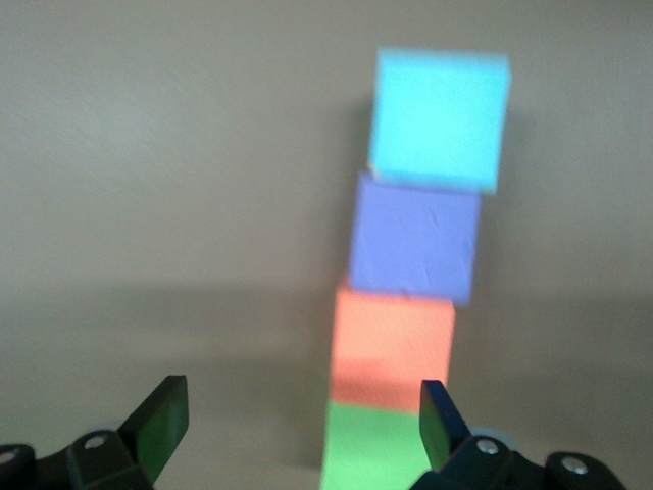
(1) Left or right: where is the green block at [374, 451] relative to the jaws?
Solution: right
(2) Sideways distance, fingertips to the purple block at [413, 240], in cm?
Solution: right 5.5 cm
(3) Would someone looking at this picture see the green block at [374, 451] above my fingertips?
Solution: no
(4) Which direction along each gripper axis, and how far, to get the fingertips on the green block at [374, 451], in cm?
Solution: right 3.5 cm, then down 5.2 cm, then forward 4.5 cm
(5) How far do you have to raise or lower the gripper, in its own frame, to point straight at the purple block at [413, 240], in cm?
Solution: up 6.3 cm
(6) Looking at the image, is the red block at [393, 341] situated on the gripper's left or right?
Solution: right
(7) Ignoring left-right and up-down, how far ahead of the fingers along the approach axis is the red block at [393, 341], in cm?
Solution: 4.3 cm
